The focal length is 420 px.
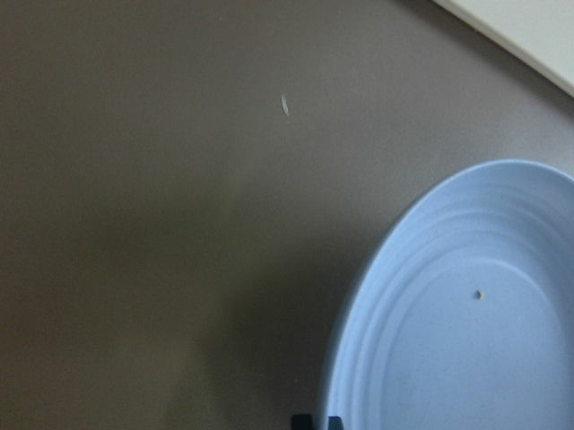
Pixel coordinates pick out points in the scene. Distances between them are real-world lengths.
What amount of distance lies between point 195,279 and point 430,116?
16.6cm

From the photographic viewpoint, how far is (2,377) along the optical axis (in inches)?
6.23

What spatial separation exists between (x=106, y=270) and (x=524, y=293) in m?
0.21

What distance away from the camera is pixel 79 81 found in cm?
17.7

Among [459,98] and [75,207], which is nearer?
[75,207]

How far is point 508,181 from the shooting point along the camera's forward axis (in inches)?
7.82

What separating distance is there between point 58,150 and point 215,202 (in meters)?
0.07

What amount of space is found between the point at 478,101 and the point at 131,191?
8.55 inches

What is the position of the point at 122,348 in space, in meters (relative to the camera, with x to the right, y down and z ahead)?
(-0.069, 0.055, 0.175)

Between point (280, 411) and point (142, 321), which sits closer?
point (142, 321)

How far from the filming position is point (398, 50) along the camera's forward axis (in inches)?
9.63

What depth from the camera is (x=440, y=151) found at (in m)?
0.25

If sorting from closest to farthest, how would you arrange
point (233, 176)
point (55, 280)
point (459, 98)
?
point (55, 280), point (233, 176), point (459, 98)

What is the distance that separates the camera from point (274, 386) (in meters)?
0.20

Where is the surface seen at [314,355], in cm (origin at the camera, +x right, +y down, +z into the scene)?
(1.3, 6.9, 20.9)

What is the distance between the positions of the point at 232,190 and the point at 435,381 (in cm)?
13.8

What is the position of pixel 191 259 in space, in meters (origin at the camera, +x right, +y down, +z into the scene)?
(-0.044, 0.019, 0.189)

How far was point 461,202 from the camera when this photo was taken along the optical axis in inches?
7.72

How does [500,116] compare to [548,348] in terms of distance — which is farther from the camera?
[500,116]

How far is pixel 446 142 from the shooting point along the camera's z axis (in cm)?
25.3

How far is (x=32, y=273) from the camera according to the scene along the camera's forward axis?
16.5 cm

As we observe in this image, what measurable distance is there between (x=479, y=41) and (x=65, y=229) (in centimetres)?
26.6

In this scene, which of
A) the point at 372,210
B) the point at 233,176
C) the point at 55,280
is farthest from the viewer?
the point at 372,210
